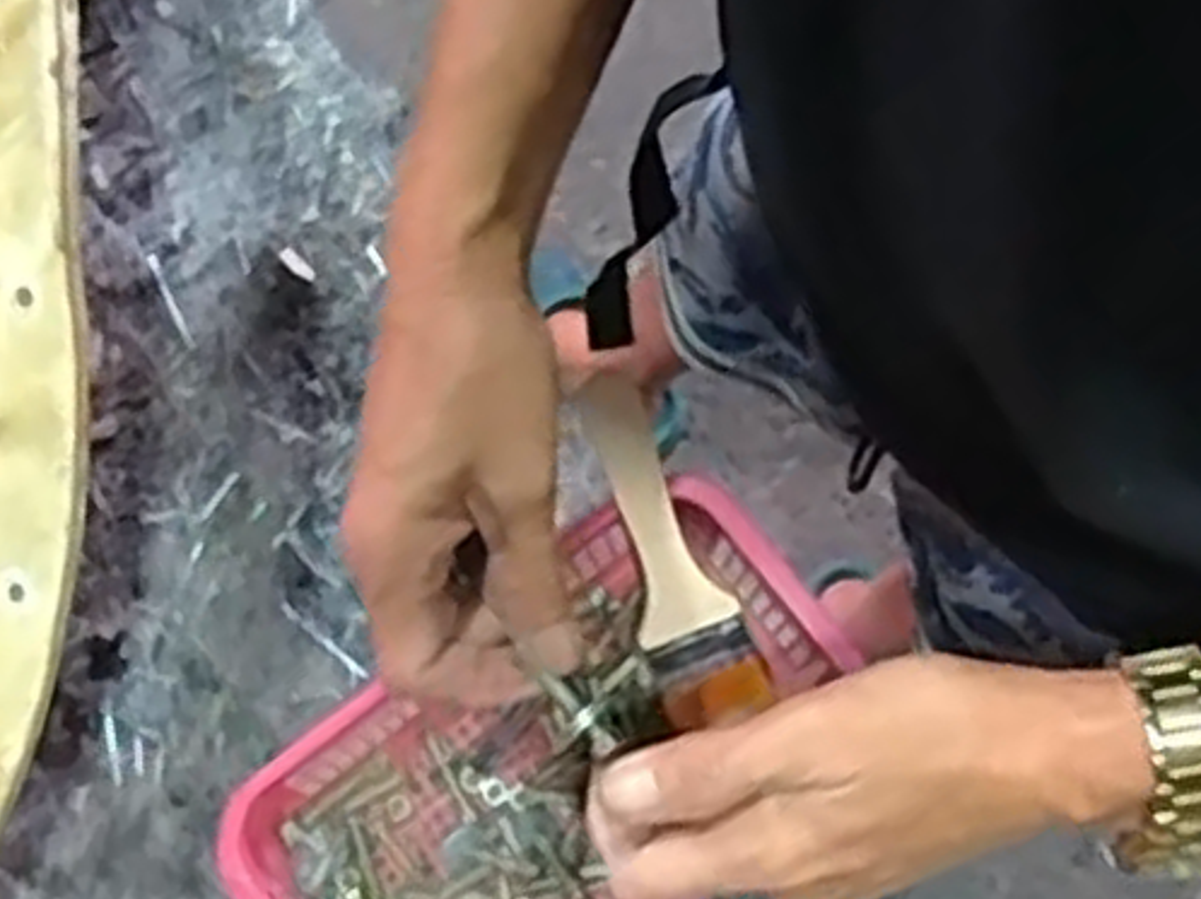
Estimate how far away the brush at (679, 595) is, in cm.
58.8
